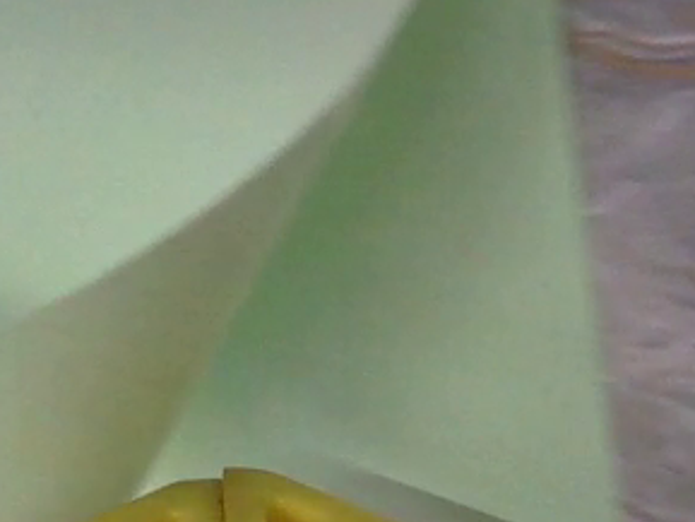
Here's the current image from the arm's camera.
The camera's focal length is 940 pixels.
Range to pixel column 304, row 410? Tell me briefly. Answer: Pixel column 304, row 410 sits 11.2cm from the camera.
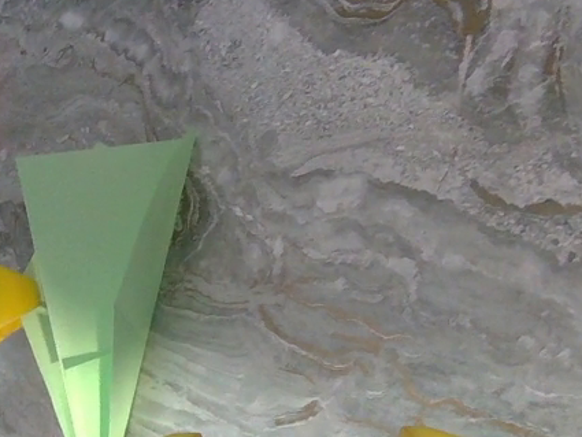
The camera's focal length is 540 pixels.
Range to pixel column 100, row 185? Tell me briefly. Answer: Pixel column 100, row 185 sits 27.5cm from the camera.
